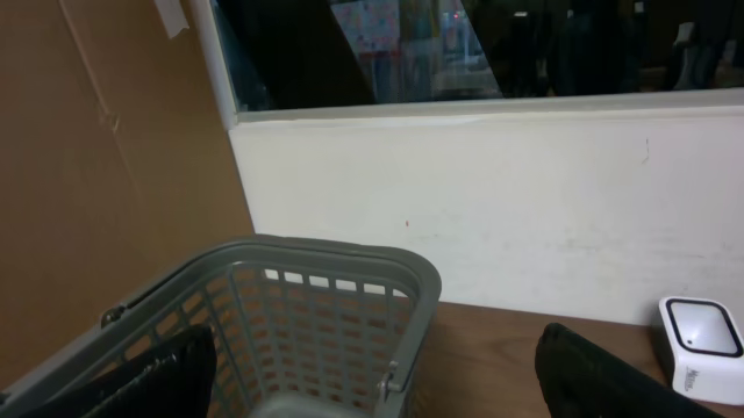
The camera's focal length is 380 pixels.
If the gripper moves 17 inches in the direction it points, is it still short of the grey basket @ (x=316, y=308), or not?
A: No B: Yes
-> A
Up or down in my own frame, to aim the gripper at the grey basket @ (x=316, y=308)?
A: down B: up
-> A
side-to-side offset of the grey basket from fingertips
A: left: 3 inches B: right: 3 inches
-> A
